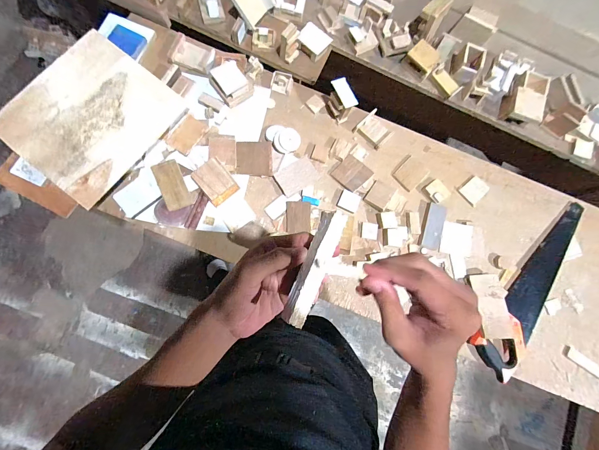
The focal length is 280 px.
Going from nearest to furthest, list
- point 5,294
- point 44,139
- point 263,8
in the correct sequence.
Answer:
point 44,139 < point 263,8 < point 5,294

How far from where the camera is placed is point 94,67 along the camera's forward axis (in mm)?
674

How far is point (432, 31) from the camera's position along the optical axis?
77.5cm

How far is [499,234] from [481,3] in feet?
2.01

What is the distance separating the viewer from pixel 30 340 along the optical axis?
49.95 inches

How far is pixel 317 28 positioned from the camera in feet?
2.43

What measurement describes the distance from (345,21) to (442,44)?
0.27 m

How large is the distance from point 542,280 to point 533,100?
0.47 m

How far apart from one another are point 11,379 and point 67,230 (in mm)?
681

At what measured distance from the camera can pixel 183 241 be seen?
688 millimetres

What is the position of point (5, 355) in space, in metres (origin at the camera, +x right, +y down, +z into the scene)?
(-1.315, 0.583, 1.251)

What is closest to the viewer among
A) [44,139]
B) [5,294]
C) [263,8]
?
[44,139]

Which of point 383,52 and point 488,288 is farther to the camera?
point 383,52

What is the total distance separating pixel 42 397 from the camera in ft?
4.07

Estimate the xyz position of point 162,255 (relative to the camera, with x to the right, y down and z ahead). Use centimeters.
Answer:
(-67.8, 15.3, 138.8)

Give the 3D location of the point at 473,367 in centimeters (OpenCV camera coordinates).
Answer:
(86.5, 70.8, 139.2)

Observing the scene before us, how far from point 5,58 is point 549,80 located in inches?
94.40

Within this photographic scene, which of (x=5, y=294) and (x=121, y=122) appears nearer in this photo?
(x=121, y=122)

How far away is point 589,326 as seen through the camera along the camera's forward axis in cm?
72.2

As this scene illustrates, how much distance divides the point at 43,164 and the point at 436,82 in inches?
39.55

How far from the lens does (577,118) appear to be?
28.80 inches

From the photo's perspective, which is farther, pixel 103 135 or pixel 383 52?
pixel 383 52

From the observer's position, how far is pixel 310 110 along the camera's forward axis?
2.499ft
